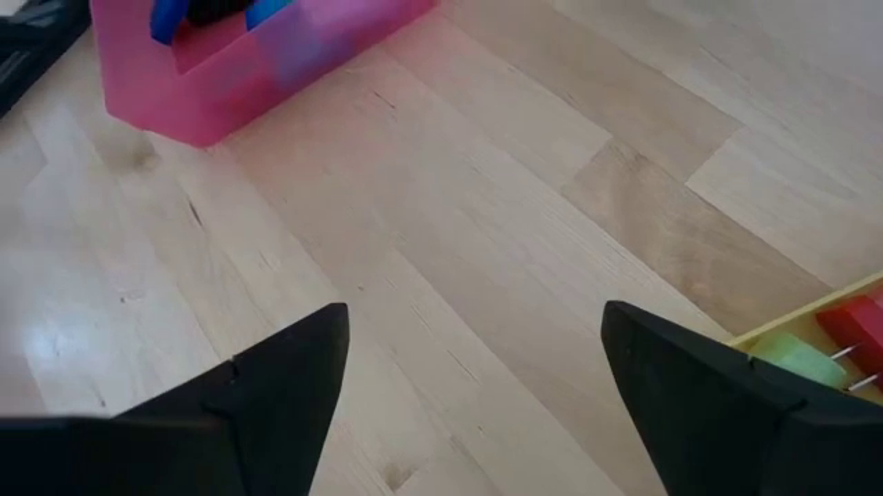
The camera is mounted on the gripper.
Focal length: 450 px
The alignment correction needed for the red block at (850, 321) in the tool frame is 16.1 centimeters right and 3.9 centimeters down.
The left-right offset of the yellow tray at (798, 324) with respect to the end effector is 15.9 centimeters right.
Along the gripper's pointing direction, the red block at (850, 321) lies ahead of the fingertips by 6.9 centimeters.
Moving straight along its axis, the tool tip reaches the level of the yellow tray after 9.0 centimeters.
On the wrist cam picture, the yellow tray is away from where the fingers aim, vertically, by 5.2 centimeters down.
